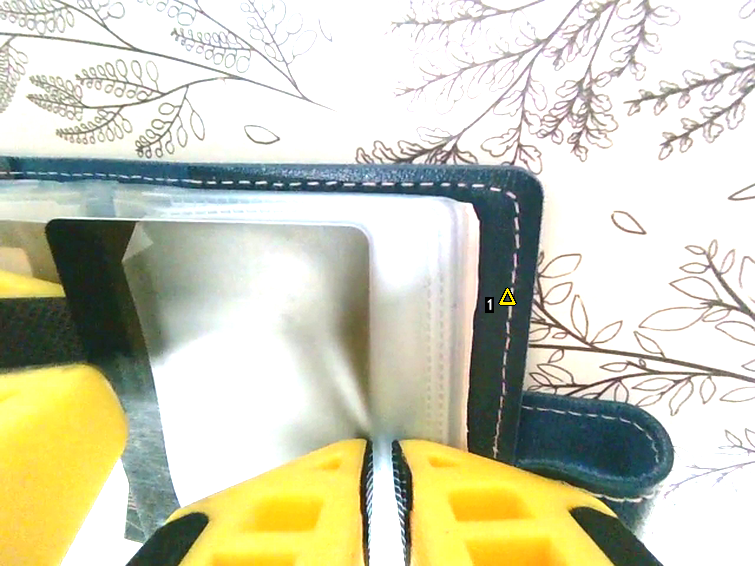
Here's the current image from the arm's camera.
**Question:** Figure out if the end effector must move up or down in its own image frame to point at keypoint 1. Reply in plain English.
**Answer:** Move up in the image.

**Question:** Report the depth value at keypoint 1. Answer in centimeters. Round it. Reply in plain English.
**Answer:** The camera is 7 centimetres from keypoint 1.

